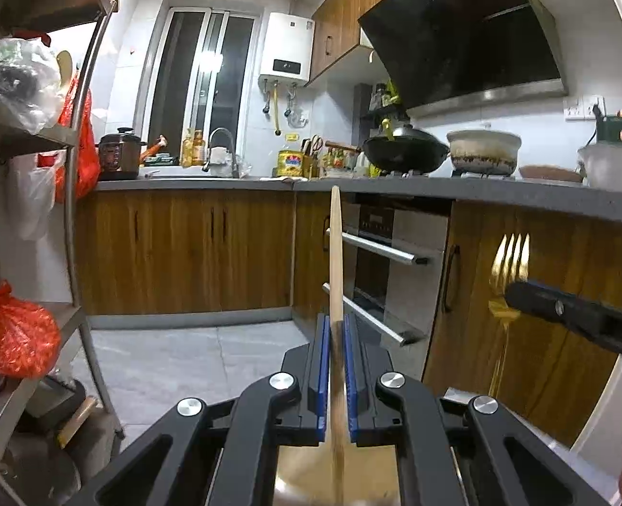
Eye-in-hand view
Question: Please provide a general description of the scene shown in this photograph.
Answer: The photograph shows a kitchen with wood-grain cabinets beneath a dark grey countertop, with a window, a sink tap and a white wall-mounted unit in the background. Cookware and various containers stand on the countertop beneath a black range hood, and a metal shelving rack holding plastic bags is on the left. In the foreground, black jaws hold an upright item, and a golden fork is visible on the right.

Question: what is distance of the long pale wooden chopstick-like stick near 335,263 to the camera
Answer: 15.1cm

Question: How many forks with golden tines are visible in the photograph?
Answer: There is one fork with golden tines.

Question: Say how much deeper pixel 357,306 sits than pixel 410,367.
Answer: 25.7cm

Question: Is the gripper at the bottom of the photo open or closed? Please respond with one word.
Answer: Closed

Question: Estimate the distance that separates pixel 357,306 and the long pale wooden chopstick-like stick near 335,263.
Answer: 84.4cm

